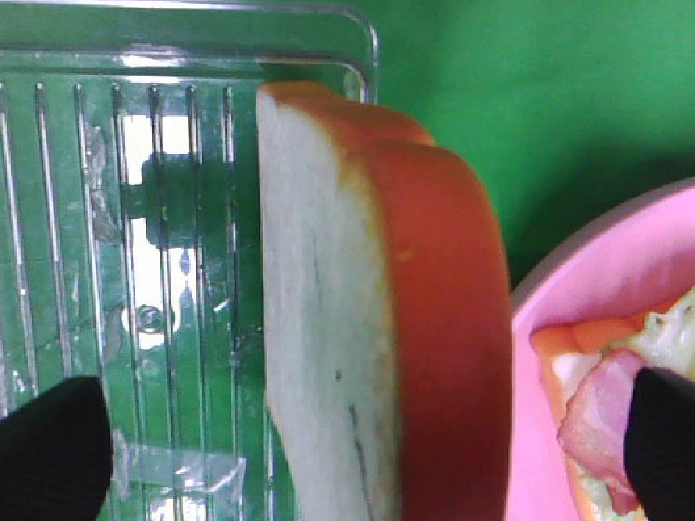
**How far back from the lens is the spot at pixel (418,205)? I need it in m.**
0.092 meters

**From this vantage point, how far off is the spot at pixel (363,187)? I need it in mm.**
99 millimeters

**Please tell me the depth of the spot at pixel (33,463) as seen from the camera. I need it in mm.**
97 millimeters

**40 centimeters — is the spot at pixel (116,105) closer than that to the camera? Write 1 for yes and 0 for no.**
1

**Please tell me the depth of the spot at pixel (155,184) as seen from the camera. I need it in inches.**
8.2 inches

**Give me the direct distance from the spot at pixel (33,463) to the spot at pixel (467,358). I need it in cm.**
6.4 centimeters

